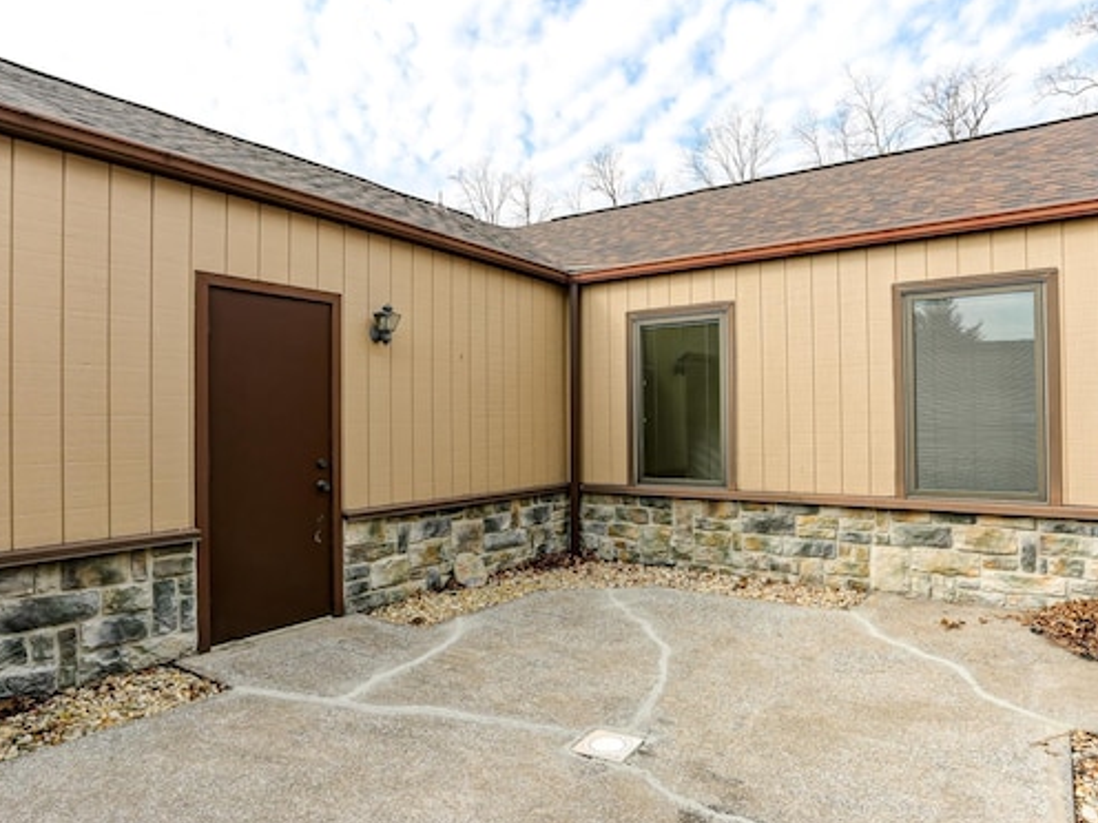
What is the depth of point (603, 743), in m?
2.801
